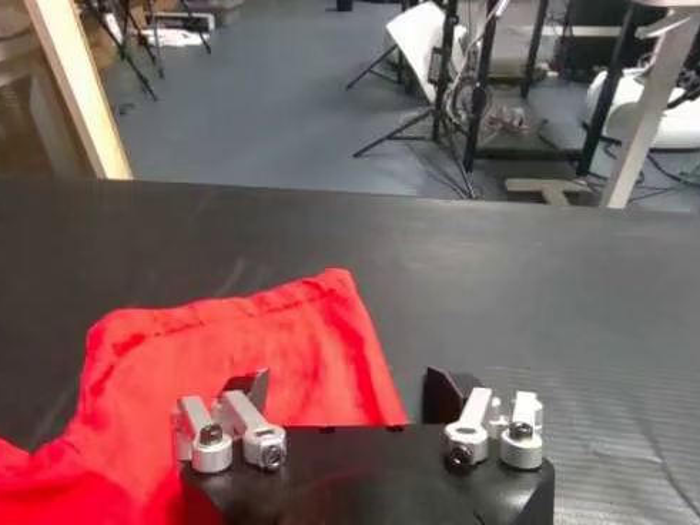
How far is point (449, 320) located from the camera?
254 mm

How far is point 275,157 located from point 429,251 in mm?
2057

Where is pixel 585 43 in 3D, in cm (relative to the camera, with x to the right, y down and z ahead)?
(149.7, -139.4, 306.7)

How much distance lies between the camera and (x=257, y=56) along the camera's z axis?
3.597 m

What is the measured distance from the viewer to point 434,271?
287 mm

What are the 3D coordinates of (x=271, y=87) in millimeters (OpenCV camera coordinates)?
(-511, -1130, 3037)

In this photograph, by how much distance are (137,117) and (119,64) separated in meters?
1.021

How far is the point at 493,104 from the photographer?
2660 millimetres

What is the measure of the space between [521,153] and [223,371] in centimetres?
212.7

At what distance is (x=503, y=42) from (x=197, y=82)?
211.5 cm

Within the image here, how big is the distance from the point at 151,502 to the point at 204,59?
3.890 meters

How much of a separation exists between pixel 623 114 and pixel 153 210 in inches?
91.73

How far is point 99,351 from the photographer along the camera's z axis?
0.219m

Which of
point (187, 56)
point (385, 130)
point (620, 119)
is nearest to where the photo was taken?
point (620, 119)

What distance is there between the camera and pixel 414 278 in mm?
281

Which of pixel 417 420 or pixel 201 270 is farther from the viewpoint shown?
pixel 201 270

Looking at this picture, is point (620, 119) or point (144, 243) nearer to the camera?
point (144, 243)

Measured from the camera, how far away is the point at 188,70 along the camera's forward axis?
3.341m

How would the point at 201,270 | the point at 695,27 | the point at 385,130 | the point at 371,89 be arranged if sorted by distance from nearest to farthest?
the point at 201,270 → the point at 695,27 → the point at 385,130 → the point at 371,89

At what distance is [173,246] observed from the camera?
30.7 centimetres

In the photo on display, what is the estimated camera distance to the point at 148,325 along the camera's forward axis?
23.5cm

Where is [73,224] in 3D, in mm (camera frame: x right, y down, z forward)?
(-199, -27, 328)

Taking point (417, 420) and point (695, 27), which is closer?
point (417, 420)
